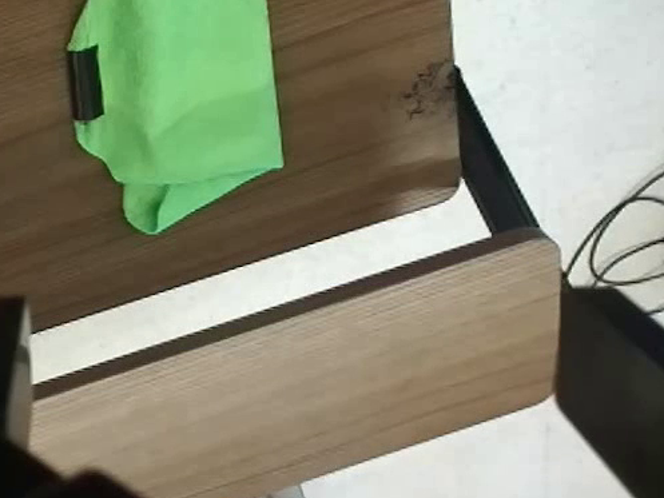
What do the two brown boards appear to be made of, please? Wood or wood-effect laminate
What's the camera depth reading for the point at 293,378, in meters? Depth: 0.62 m.
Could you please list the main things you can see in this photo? Green cloth, two brown boards, black cables
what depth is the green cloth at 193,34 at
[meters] I'd estimate 0.60 m.
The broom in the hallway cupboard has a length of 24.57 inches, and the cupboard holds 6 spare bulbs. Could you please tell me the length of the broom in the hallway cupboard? The broom is 24.57 inches long.
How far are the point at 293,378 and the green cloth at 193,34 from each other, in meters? Roughly 0.22 m.
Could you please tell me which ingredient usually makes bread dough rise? Yeast
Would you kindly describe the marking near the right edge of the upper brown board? Dark, irregular scribble-like marks
